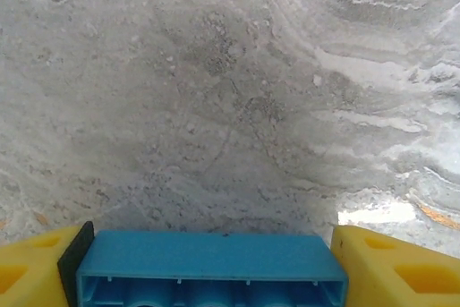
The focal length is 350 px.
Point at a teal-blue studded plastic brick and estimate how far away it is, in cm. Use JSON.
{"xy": [141, 280], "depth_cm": 8.5}
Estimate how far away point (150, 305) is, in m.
0.081
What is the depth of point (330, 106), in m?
0.099
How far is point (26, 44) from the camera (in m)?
0.093
